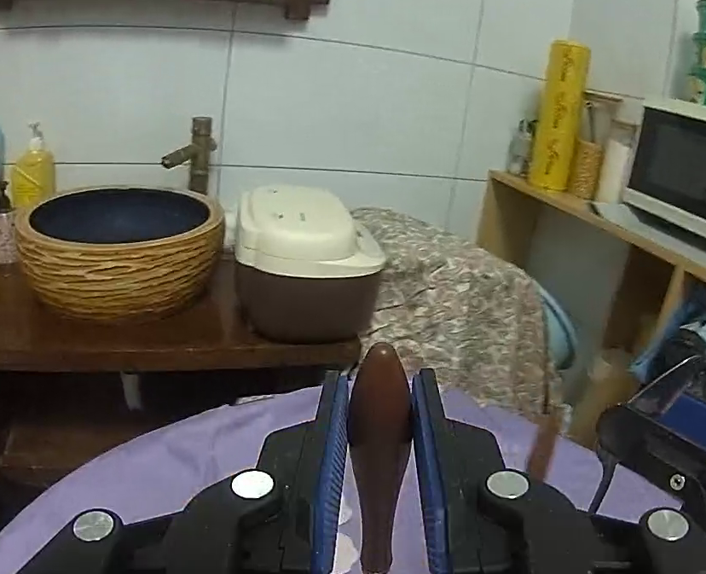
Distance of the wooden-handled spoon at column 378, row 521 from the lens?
approximately 11.0 cm
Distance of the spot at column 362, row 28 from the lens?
approximately 108.7 cm
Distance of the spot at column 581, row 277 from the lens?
approximately 127.4 cm
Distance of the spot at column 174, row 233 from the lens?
approximately 96.1 cm
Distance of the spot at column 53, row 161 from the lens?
approximately 97.1 cm
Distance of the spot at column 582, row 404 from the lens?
approximately 120.0 cm
